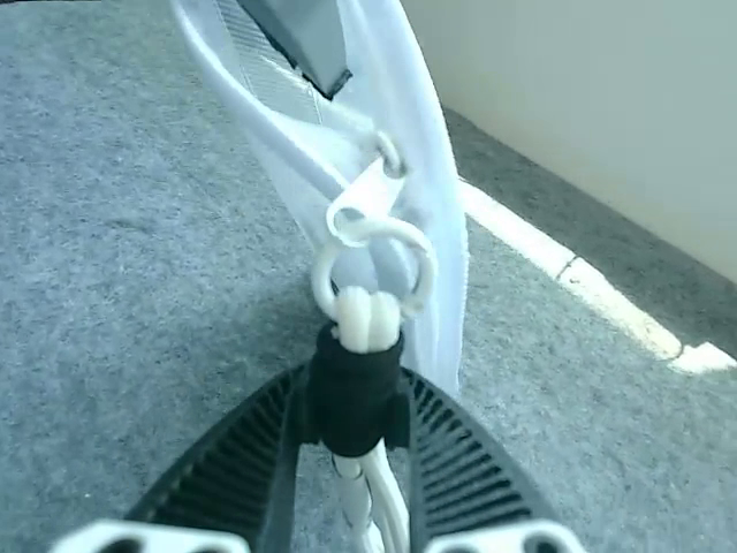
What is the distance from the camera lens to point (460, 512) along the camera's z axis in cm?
8.1

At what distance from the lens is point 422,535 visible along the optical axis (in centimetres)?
7.7

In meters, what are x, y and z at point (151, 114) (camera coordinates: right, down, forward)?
(-0.190, -0.134, 0.431)

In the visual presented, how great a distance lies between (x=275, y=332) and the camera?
0.293 metres

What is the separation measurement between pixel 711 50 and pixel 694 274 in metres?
0.171

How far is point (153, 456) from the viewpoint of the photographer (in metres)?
0.229

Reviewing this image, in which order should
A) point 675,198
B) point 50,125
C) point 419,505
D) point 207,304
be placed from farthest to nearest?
point 675,198 > point 50,125 > point 207,304 > point 419,505

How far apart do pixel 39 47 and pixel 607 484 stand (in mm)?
569

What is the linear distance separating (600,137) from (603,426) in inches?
10.84

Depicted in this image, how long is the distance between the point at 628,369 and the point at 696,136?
0.207m

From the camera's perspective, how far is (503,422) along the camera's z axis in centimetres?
28.1

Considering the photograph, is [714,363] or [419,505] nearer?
[419,505]

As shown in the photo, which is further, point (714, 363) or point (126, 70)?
point (126, 70)

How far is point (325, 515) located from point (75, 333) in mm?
157

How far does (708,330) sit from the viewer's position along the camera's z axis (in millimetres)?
377

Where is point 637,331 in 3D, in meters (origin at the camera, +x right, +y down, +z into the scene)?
(0.176, 0.037, 0.359)

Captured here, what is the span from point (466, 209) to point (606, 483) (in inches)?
9.14

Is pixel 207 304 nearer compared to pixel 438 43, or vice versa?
pixel 207 304

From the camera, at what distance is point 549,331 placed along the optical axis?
13.42 inches

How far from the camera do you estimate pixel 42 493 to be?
0.209m

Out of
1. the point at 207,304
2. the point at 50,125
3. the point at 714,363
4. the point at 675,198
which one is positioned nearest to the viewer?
the point at 207,304

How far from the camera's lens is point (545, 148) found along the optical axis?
19.71 inches

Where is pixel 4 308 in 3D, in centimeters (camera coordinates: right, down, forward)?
(-19.5, 1.6, 26.8)
